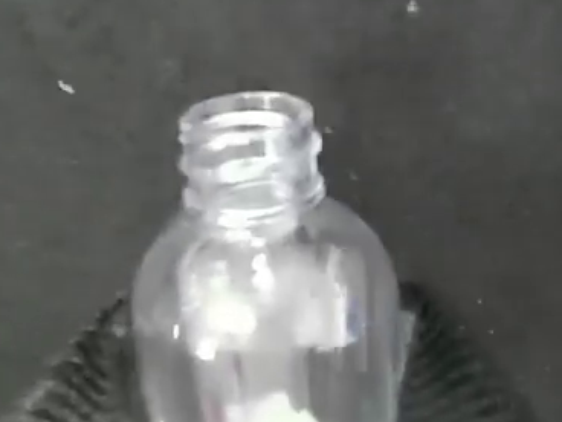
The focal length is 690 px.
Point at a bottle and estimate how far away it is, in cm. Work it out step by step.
Location: (271, 355)
Endpoints: (136, 341), (399, 341)
Size in the image = 399 − 136 = 263 px
Actual size ≈ 4.2 cm
Depth = focal length × actual size ÷ size in the image = 690 × 4.2 ÷ 263 = 11.0 cm
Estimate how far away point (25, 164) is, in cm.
13.1
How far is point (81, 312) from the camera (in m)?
0.145
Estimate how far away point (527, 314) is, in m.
0.135
